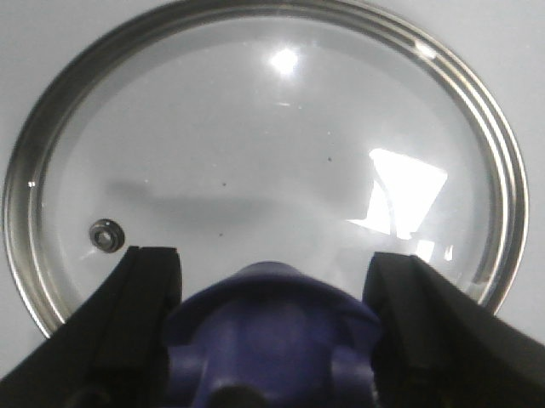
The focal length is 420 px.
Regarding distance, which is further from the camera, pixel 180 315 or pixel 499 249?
pixel 499 249

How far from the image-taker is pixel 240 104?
134 mm

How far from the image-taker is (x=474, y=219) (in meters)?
0.151

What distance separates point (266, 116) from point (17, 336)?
0.132 metres

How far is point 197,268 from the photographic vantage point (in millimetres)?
158

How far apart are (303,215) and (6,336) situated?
0.128 meters

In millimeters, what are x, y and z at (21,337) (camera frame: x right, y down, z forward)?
(-100, 61, 166)

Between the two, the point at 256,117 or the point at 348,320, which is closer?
the point at 348,320

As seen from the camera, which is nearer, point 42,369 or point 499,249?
point 42,369

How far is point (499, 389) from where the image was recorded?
6.7 centimetres

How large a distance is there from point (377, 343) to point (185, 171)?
0.274 ft

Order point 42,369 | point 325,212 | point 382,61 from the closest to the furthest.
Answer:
1. point 42,369
2. point 382,61
3. point 325,212

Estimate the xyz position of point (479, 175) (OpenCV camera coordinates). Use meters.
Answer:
(0.071, -0.003, 0.144)

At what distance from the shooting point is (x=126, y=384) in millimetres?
71

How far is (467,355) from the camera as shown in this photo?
0.076m

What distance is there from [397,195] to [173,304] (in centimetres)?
8.8

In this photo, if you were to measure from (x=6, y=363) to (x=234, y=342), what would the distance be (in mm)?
136

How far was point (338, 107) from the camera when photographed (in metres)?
0.135

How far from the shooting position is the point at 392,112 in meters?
0.136

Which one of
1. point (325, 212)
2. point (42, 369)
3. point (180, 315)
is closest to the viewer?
point (42, 369)

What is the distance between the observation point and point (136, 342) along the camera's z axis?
75 mm

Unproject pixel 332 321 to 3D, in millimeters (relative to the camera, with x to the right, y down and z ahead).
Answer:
(13, 30, 93)
